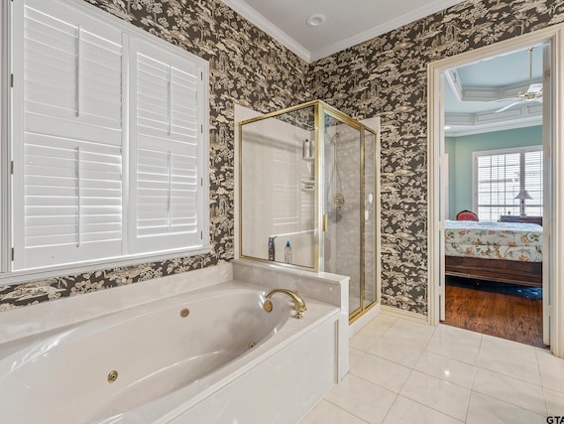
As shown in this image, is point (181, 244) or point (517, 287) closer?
point (181, 244)

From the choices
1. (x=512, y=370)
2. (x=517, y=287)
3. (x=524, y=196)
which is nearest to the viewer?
(x=512, y=370)

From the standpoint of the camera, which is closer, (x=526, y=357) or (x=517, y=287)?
(x=526, y=357)

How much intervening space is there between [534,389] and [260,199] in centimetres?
223

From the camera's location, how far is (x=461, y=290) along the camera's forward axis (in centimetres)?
361

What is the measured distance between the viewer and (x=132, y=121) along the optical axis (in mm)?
1730

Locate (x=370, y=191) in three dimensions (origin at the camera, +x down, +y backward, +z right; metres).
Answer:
(-0.21, -2.79, 0.87)

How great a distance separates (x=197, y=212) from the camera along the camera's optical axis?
2112 millimetres

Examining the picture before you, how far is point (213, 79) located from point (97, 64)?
0.86 m

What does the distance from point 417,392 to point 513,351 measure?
41.1 inches

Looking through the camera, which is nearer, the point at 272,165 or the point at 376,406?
the point at 376,406

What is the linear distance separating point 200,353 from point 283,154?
1.74 metres

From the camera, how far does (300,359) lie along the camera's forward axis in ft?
4.79

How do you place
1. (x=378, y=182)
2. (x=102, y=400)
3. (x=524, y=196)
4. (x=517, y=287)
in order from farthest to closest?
(x=524, y=196) > (x=517, y=287) > (x=378, y=182) > (x=102, y=400)

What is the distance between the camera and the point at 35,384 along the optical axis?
3.86 feet

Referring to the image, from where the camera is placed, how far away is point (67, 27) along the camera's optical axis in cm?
147

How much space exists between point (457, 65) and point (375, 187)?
122 cm

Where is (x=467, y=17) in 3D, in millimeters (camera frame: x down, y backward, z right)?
(-1616, -2367, 1536)

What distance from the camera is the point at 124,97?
5.56ft

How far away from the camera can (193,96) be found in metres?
2.07

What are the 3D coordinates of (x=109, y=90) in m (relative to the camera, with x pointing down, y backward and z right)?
(-0.74, -1.63, -1.05)

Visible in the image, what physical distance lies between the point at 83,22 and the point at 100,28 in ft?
0.28

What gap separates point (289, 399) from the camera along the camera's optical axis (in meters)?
1.39
